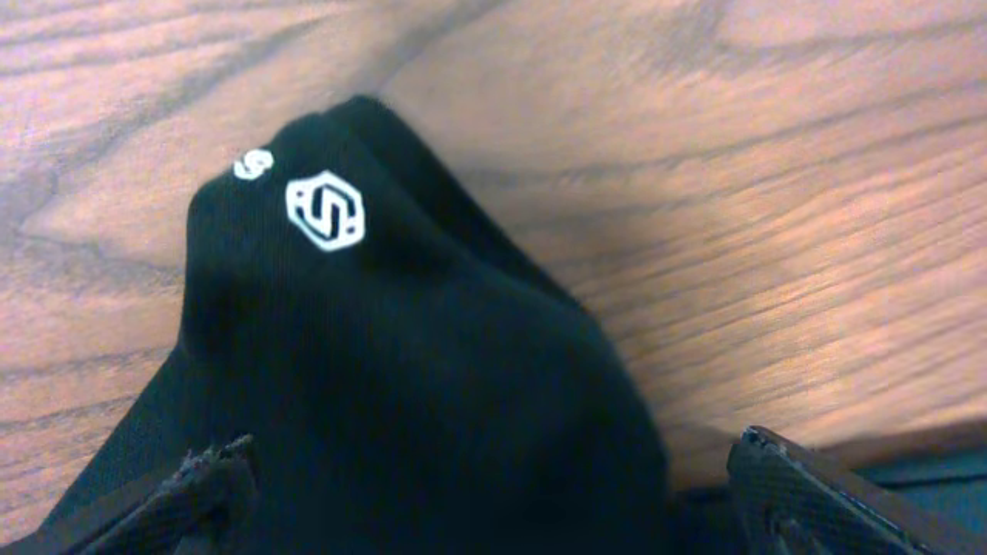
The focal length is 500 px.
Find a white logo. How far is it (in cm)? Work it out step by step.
Location: (324, 201)
Opposite edges: (292, 221), (362, 201)
Span in pixels = √((362 − 292)² + (221 − 201)²) = 73 px
Actual span ≈ 1.9 cm
Depth = focal length × actual span / span in pixels = 500 × 1.9 / 73 = 13.0 cm
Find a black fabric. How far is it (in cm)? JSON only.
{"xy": [412, 370], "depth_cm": 12.1}
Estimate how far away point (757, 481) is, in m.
0.09
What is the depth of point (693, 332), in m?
0.13
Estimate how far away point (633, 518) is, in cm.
11.7
